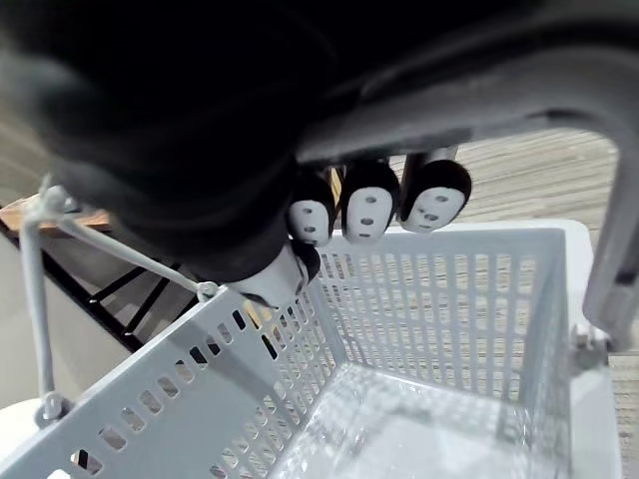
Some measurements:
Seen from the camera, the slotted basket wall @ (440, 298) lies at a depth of 25.8 cm.
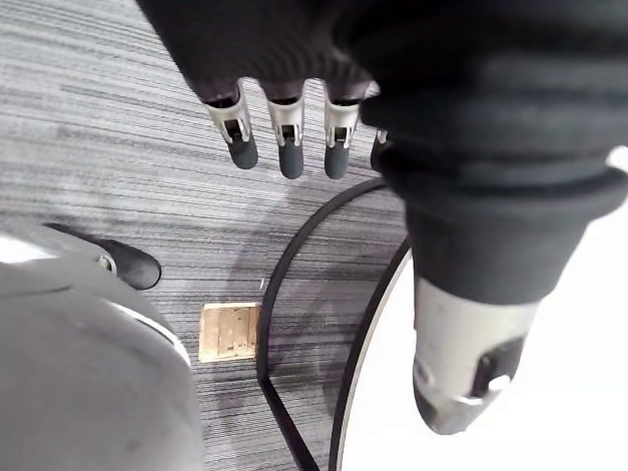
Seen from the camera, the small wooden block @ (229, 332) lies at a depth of 56.3 cm.
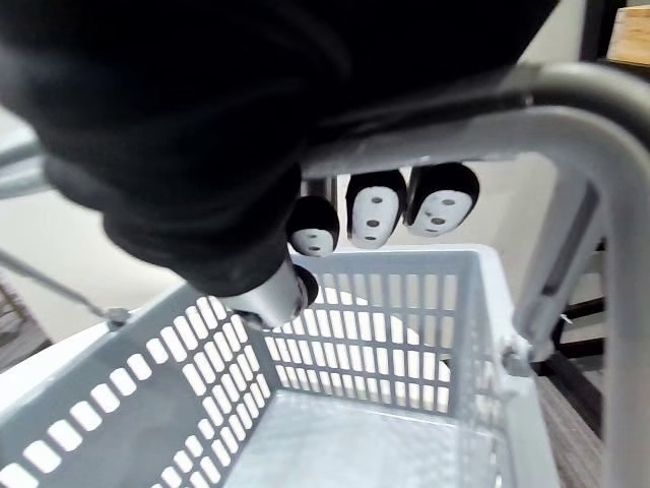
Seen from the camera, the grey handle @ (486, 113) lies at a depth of 5.1 cm.
